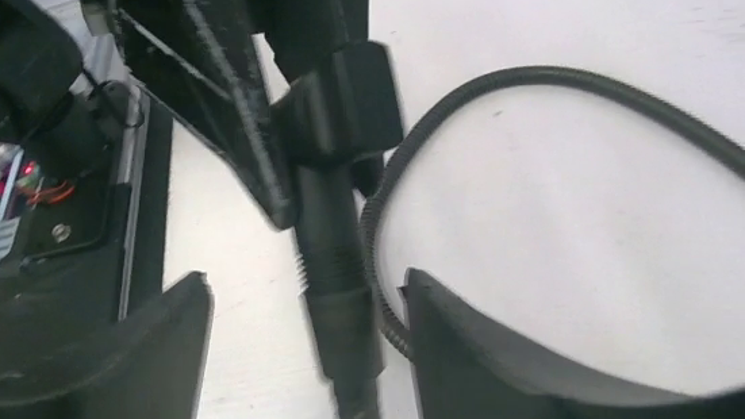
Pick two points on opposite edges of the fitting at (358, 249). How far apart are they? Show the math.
Actual size ≈ 8.6 cm
Opposite edges: (329, 56), (377, 373)
Apparent size = sqrt((377 - 329)^2 + (373 - 56)^2) = 321 px
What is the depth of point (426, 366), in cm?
12.1
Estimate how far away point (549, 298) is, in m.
0.314
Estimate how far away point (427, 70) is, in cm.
45.6
